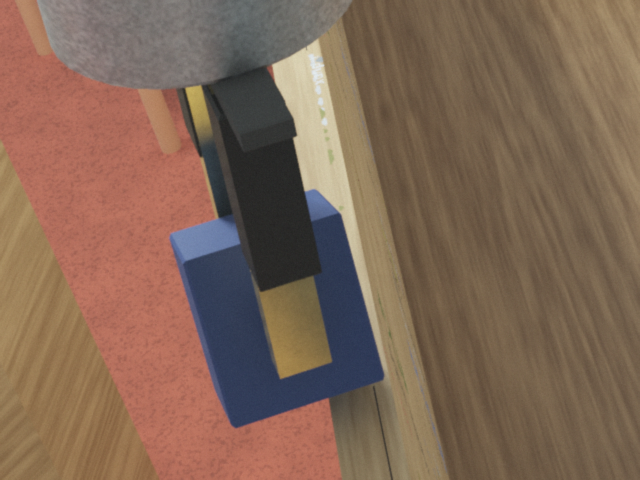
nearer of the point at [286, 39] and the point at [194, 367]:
point at [286, 39]
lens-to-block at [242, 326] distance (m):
0.508
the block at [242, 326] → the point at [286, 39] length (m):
0.107
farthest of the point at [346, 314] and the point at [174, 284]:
point at [174, 284]
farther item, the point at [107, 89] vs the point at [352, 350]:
point at [107, 89]
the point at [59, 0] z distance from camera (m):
0.431
